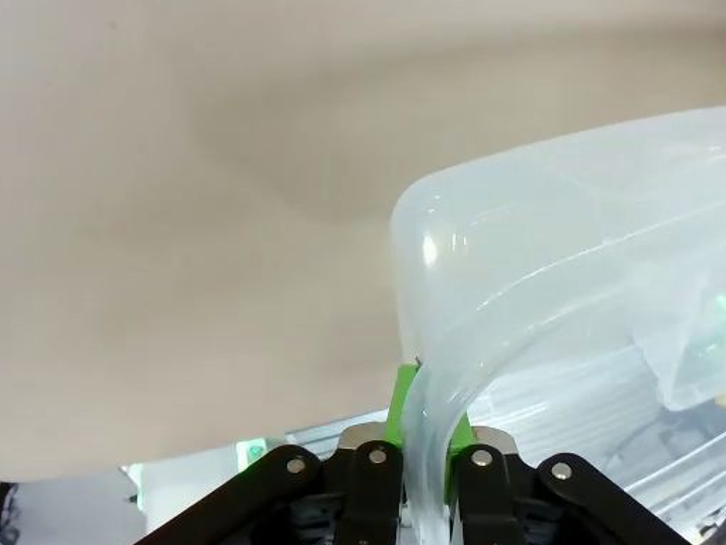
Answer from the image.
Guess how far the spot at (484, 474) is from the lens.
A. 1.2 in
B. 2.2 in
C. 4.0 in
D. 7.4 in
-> C. 4.0 in
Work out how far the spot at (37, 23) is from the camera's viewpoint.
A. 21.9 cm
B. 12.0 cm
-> A. 21.9 cm
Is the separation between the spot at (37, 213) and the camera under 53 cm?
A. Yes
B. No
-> A. Yes
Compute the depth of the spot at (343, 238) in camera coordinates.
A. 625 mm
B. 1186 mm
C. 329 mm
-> C. 329 mm
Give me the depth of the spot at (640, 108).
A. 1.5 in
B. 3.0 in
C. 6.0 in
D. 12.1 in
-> D. 12.1 in
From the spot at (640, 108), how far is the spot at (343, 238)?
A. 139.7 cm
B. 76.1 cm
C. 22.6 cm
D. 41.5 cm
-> C. 22.6 cm
